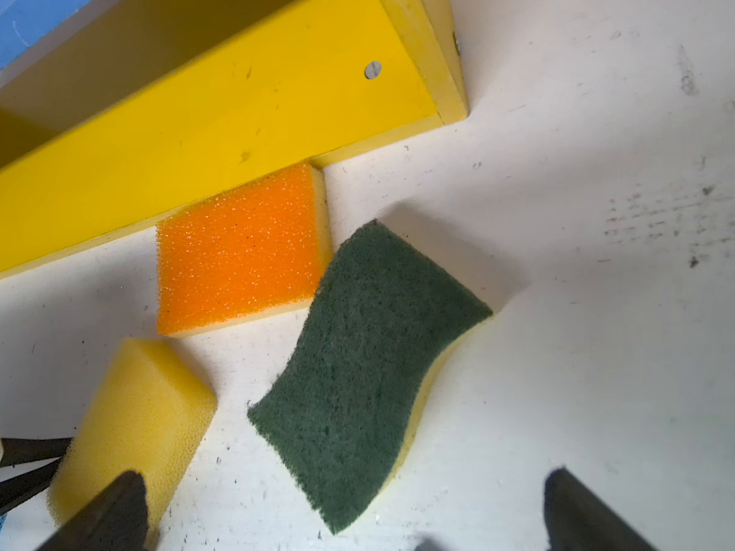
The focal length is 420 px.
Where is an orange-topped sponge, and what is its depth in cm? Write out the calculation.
Position in the image: (237, 248)
Opposite edges: (226, 191), (256, 318)
Apparent size = sqrt((256 - 226)^2 + (318 - 191)^2) = 130 px
True size: about 7.3 cm
Depth = focal length * true size / apparent size = 420 * 7.3 / 130 = 23.6 cm
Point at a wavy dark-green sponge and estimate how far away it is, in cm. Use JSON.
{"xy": [365, 369], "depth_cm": 17.8}
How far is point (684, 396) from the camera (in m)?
0.146
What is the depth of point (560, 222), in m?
0.175
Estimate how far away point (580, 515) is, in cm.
8.2
